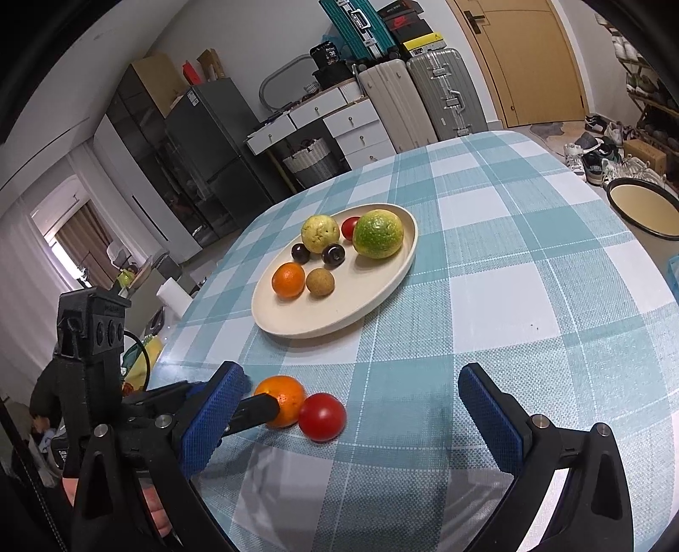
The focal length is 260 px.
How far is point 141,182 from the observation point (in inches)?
83.02

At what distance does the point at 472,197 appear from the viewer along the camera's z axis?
27.6 centimetres

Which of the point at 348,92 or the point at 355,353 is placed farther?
the point at 348,92

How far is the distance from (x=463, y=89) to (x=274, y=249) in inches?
60.37

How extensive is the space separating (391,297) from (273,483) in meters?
0.18

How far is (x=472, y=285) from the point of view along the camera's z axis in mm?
192

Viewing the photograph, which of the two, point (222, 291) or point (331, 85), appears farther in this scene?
point (331, 85)

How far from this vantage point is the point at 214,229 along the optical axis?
2558 millimetres

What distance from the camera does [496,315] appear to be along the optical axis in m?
0.16

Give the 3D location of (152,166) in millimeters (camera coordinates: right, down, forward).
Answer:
(-2161, -1390, 1960)

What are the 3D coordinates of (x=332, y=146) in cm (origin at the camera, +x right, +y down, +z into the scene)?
(-15.1, -113.7, 176.9)

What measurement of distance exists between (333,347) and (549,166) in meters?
0.36

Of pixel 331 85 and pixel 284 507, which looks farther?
pixel 331 85

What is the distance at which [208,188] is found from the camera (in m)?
2.15

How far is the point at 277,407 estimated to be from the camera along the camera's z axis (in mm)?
159

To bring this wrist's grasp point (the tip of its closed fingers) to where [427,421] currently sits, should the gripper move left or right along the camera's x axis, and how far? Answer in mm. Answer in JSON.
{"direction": "right", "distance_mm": 44}

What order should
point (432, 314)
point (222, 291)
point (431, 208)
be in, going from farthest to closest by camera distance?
point (222, 291) → point (431, 208) → point (432, 314)

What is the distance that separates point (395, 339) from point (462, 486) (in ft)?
0.38

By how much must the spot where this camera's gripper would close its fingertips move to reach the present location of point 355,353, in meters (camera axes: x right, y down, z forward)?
(0.002, 0.010, 0.073)

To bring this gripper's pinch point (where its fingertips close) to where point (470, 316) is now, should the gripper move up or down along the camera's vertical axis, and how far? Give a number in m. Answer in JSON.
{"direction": "up", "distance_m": 0.020}

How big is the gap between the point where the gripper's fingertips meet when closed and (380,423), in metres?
0.05

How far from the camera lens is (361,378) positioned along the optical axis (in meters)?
0.18

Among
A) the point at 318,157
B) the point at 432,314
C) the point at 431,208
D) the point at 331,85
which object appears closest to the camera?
the point at 432,314

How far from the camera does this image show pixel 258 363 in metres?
0.25

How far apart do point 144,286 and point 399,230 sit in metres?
1.33

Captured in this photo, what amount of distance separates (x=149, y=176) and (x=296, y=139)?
1804 millimetres

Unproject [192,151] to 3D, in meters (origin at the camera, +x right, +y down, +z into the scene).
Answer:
(-1.397, -1.248, 1.713)
